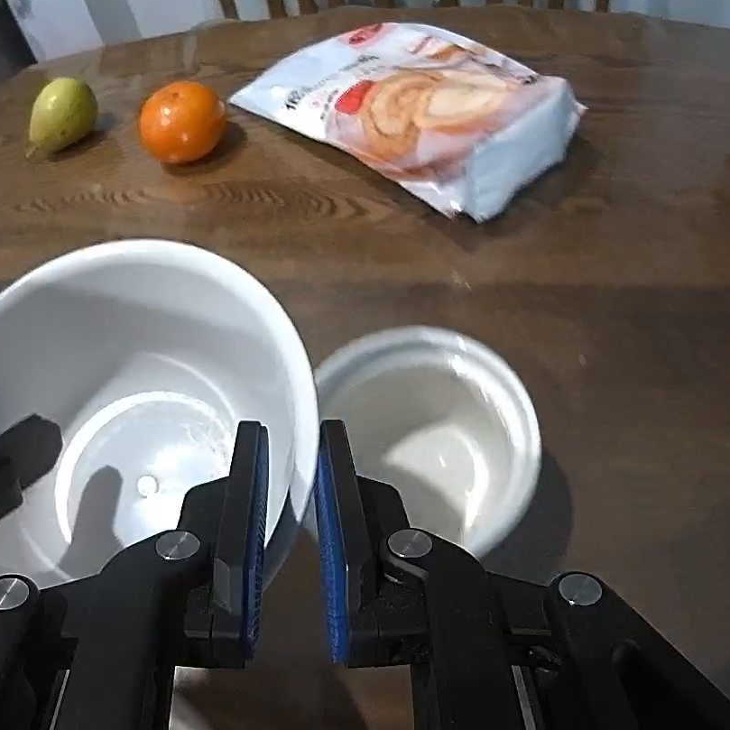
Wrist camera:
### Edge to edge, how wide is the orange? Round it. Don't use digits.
six centimetres

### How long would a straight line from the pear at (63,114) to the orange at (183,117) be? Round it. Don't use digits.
thirteen centimetres

